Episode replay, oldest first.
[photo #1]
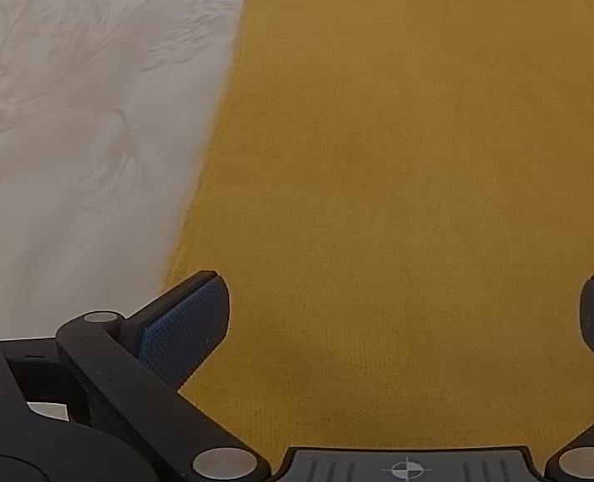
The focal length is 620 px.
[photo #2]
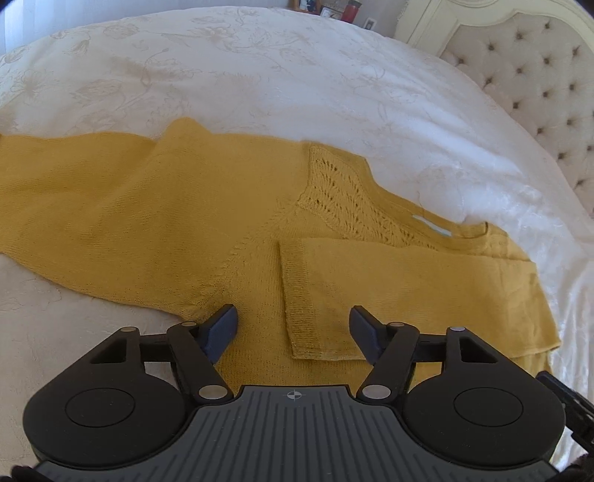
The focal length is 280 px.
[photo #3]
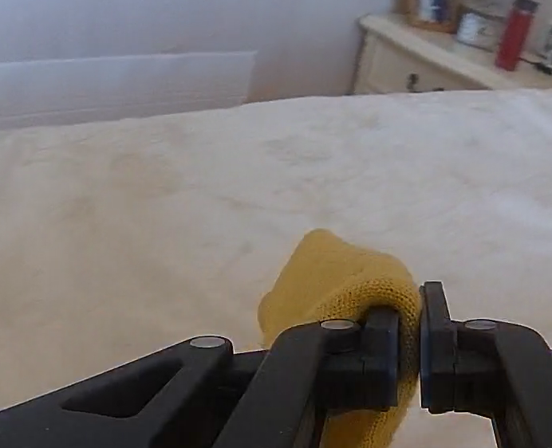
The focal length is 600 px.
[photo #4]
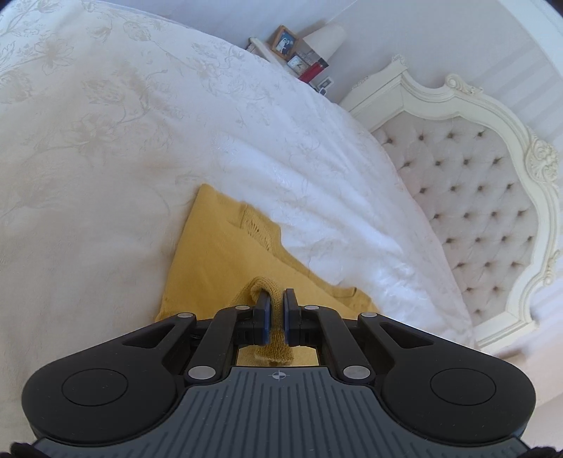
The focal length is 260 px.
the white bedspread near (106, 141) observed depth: 212 millimeters
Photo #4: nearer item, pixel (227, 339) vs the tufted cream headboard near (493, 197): pixel (227, 339)
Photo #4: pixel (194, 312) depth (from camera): 207 millimeters
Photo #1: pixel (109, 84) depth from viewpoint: 286 millimeters
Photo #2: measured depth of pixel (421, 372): 152 millimeters
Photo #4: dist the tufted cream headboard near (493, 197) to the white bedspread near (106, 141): 1487 millimeters
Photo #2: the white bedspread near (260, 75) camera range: 281 millimeters
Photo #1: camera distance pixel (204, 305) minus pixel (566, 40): -122 millimeters
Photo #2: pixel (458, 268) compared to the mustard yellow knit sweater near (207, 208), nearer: the mustard yellow knit sweater near (207, 208)
